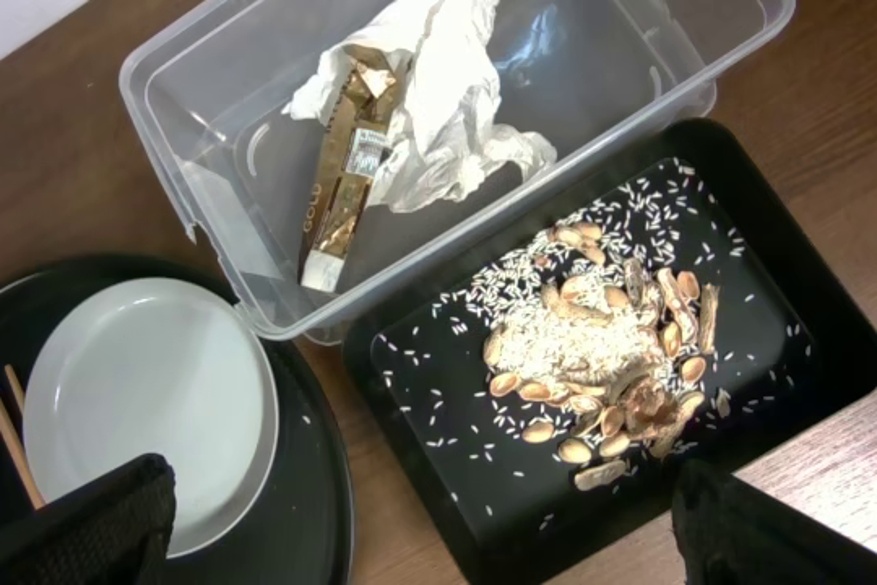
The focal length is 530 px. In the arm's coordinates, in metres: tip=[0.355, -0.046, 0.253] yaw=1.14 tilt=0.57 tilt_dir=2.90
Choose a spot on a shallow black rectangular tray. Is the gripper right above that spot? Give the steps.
Shallow black rectangular tray: pixel (520, 525)
Going straight down, the gripper lands at: (467, 394)
Error right in the image ≈ 0.034 m
Error up in the image ≈ -0.083 m
Image right, in the arm's axes = (cos(yaw), sin(yaw)) = (cos(1.14), sin(1.14)) = (0.418, 0.909)
Image up, in the arm's axes = (-sin(yaw), cos(yaw)) = (-0.909, 0.418)
Move = error right × image right + error up × image up = 0.034 × (0.418, 0.909) + (-0.083) × (-0.909, 0.418) = (0.090, -0.004) m
New position = tip + move = (0.355, -0.046) + (0.090, -0.004) = (0.445, -0.050) m
Length of the move = √(0.090² + (-0.004)²) = 0.090 m
Lined up (within 0.02 m)? 0.090 ≥ 0.02, so no
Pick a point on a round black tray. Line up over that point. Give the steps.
Round black tray: pixel (286, 545)
Going straight down, the gripper lands at: (467, 394)
Error right in the image ≈ -0.121 m
Error up in the image ≈ -0.102 m
Image right, in the arm's axes = (cos(yaw), sin(yaw)) = (cos(1.14), sin(1.14)) = (0.418, 0.909)
Image up, in the arm's axes = (-sin(yaw), cos(yaw)) = (-0.909, 0.418)
Move = error right × image right + error up × image up = -0.121 × (0.418, 0.909) + (-0.102) × (-0.909, 0.418) = (0.042, -0.153) m
New position = tip + move = (0.355, -0.046) + (0.042, -0.153) = (0.397, -0.199) m
Length of the move = √(0.042² + (-0.153)²) = 0.159 m
Lined up before moving (within 0.02 m)? 0.159 ≥ 0.02, so no
